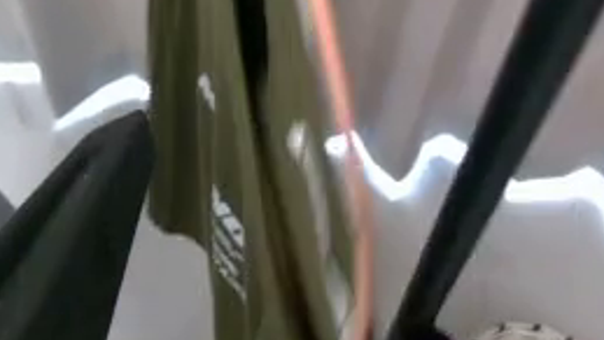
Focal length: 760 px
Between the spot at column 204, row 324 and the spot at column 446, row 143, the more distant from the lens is the spot at column 446, row 143.
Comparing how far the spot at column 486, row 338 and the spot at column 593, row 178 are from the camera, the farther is the spot at column 593, row 178.
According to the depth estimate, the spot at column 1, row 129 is 1.37m from the camera.
